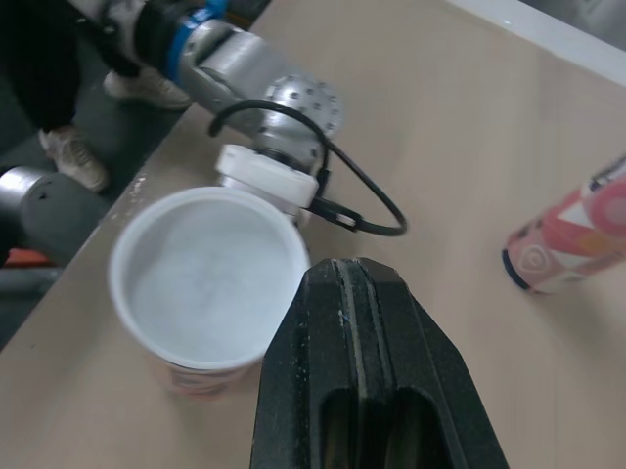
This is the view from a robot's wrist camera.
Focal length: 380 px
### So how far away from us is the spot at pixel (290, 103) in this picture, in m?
0.244 m.

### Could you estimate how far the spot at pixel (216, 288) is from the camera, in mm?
134 mm.

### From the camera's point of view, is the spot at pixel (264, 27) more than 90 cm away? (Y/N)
N.

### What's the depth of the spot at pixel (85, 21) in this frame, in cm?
27.8 cm.

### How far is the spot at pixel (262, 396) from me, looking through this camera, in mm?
59 mm.

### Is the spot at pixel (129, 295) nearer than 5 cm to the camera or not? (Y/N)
N.

